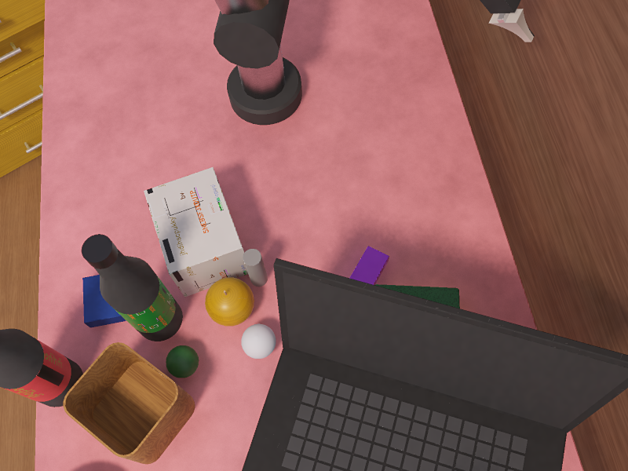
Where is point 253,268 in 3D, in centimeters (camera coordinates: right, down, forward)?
(-7.5, 4.0, 76.3)

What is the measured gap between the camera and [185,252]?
0.756 m

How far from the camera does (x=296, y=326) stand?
0.704 m

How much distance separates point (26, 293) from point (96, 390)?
1.082 meters

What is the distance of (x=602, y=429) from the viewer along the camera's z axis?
2.825 feet

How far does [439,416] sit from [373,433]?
81 mm

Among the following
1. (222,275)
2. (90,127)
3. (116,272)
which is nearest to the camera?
(116,272)

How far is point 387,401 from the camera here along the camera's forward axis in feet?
2.437

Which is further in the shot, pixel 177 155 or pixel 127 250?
pixel 177 155

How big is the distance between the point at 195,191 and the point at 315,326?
0.242 metres

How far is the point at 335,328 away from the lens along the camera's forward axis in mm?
675

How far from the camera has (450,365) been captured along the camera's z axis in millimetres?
663

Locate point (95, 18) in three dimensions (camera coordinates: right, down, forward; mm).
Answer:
(-363, -360, 1033)

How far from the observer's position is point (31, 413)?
1.552 meters

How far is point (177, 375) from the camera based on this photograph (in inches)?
29.61

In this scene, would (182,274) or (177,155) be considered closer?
(182,274)

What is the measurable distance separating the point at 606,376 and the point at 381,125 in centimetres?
48.4

